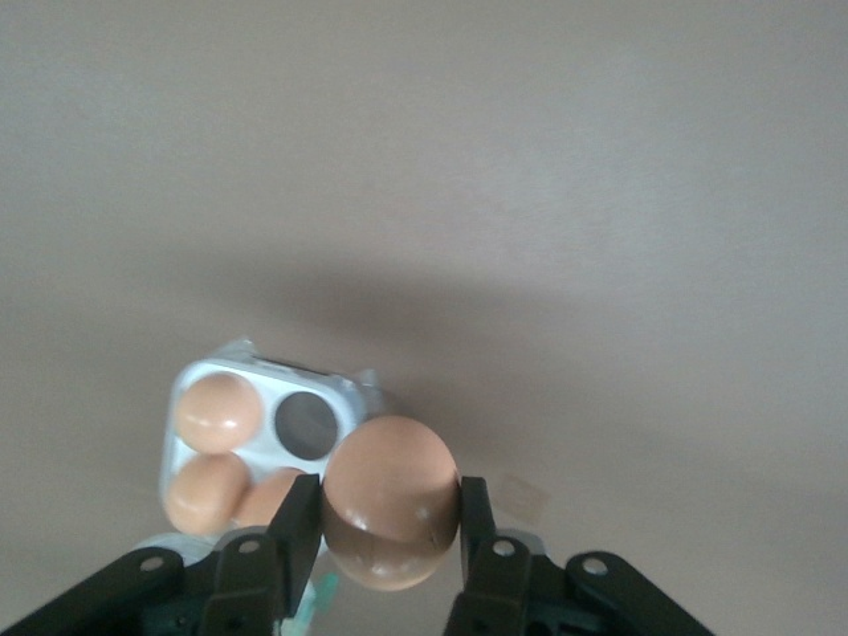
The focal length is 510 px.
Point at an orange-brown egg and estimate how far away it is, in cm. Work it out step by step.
Location: (207, 489)
Opposite edges: (184, 532), (225, 454)
Size in pixels = √((225 - 184)² + (532 - 454)²) = 88 px
True size ≈ 4.4 cm
Distance = focal length · true size / size in pixels = 510 · 4.4 / 88 = 25.5 cm
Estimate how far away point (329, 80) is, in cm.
28.2
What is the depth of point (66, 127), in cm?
30.5
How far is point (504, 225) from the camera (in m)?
0.281
